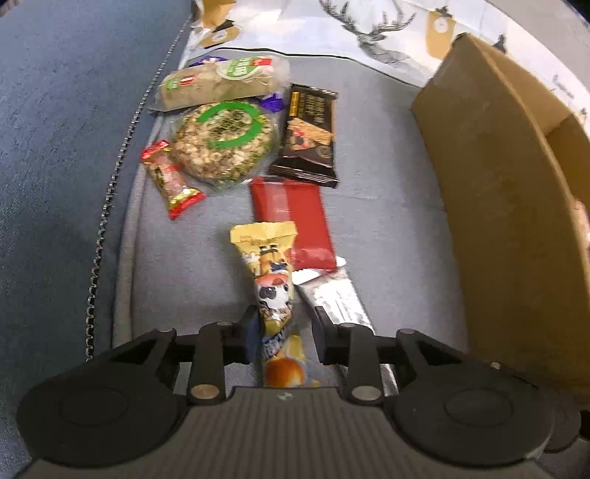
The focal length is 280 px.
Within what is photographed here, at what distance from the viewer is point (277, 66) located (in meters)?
0.20

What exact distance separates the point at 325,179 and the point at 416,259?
0.10 metres

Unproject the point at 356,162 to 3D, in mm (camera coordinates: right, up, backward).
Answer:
(63, 77, -238)

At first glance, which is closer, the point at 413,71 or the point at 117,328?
the point at 117,328

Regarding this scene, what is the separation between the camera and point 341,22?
0.34 metres

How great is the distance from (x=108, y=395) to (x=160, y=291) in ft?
0.44

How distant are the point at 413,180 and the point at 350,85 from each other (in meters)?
0.14

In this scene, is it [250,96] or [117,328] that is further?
[250,96]

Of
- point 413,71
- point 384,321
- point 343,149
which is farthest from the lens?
point 413,71

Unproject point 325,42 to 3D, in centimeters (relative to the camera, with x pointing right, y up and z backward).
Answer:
(5.5, 29.5, -31.3)

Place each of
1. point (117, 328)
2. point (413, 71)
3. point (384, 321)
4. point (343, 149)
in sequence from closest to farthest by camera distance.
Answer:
point (117, 328), point (384, 321), point (343, 149), point (413, 71)

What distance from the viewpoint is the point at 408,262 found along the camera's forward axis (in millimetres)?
212

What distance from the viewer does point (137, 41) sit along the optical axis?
0.498 feet

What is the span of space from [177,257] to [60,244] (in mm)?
92

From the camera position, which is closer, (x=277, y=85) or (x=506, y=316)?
(x=506, y=316)

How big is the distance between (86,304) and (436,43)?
62.4 centimetres

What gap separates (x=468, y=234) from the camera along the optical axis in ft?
0.68

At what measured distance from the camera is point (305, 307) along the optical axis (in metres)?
0.18

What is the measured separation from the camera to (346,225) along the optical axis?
215mm

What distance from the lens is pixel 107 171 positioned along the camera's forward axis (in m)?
0.15

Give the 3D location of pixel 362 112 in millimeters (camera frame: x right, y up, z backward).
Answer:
(81, 145, -263)

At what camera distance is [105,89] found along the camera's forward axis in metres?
0.13

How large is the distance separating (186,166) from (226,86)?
7.8 centimetres
